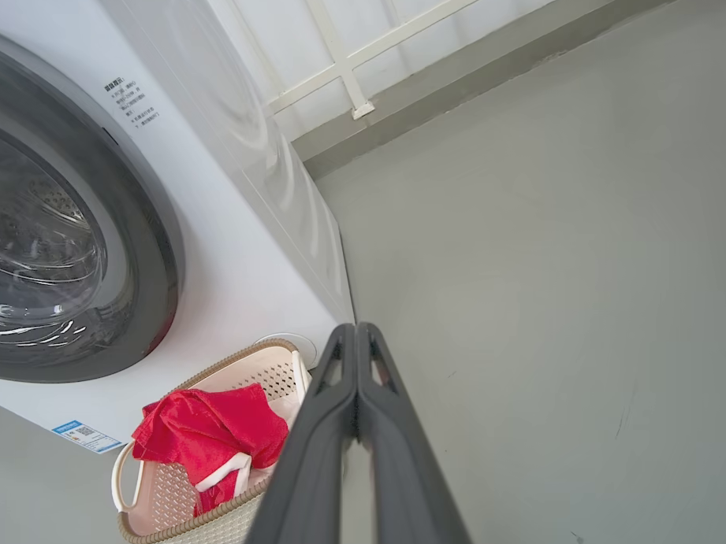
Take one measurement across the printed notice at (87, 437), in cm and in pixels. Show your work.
Physical size ≈ 11.1 cm
Edges: (62, 425), (111, 448)
Size in the image = √((111 − 62)² + (448 − 425)²) = 54 px
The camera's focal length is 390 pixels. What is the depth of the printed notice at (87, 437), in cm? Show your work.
Distance from the camera = focal length × physical size ÷ size in the image = 390 × 11.1 ÷ 54 = 80.2 cm
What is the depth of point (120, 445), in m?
0.88
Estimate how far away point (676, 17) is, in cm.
101.5
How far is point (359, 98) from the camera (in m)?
1.33
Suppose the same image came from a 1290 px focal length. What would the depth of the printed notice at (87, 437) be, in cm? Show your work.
Distance from the camera = focal length × physical size ÷ size in the image = 1290 × 11.1 ÷ 54 = 265.2 cm
